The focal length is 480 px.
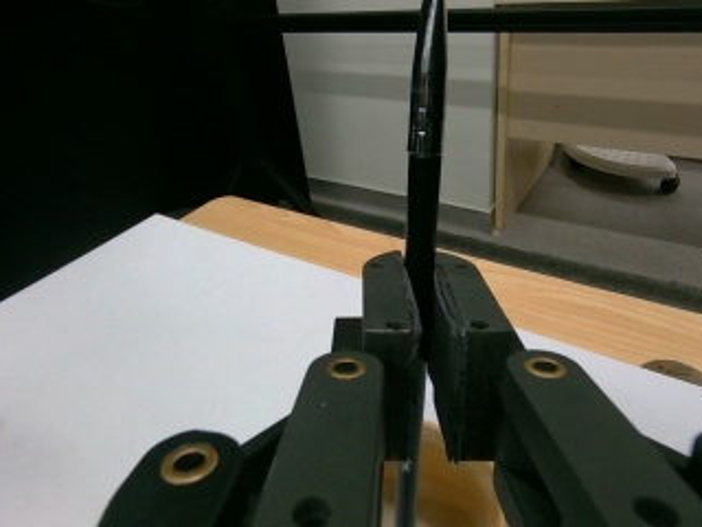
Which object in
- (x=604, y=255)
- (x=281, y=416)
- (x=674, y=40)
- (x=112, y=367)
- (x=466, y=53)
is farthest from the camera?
(x=604, y=255)

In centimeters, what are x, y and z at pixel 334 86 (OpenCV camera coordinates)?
(-5.2, -56.9, 153.6)

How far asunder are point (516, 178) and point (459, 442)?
5.210 ft

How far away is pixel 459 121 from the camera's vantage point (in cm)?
139.4

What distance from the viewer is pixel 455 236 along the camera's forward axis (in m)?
1.572

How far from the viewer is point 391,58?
138.8 centimetres

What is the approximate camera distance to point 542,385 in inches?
2.59

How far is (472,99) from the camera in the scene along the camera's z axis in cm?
133.7

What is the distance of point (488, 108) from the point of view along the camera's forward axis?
1331 mm

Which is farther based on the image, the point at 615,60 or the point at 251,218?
the point at 615,60

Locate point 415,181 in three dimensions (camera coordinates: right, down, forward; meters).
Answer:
(0.013, -0.016, 0.092)

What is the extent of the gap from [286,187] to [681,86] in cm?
112.3

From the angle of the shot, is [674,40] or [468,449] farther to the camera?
[674,40]

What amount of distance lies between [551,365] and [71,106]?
4.129ft

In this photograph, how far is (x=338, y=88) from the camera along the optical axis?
5.018 feet

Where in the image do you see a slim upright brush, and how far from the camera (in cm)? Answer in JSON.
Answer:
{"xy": [422, 165], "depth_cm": 9.1}

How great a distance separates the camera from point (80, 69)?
3.533 feet

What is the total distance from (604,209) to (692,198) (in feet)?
0.979
